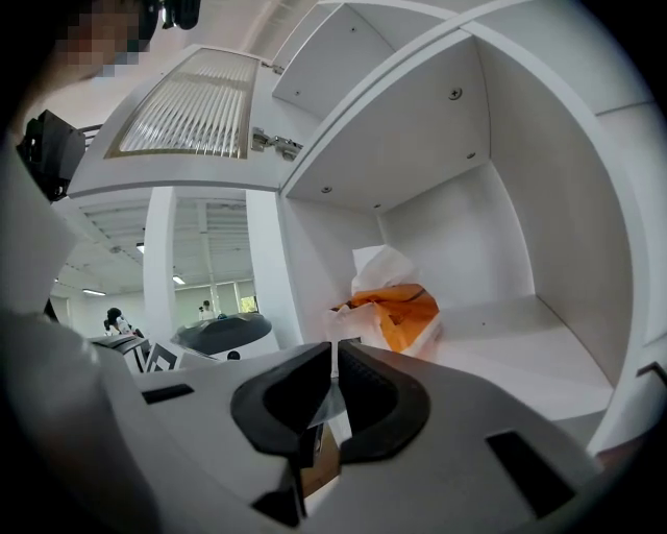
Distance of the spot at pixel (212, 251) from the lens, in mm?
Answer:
2921
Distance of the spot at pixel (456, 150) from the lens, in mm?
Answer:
152
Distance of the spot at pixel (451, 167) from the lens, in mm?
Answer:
191
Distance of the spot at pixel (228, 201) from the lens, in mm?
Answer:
1795
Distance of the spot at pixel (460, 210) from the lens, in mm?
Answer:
233
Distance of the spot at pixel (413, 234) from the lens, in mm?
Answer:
307
